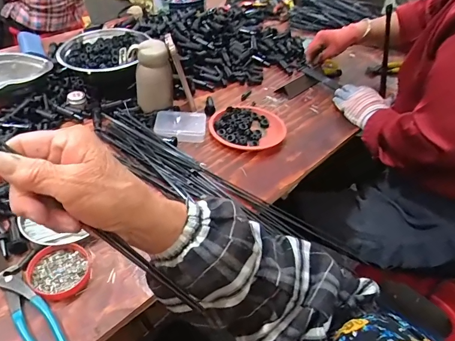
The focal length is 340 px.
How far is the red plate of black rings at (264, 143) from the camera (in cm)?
73.5
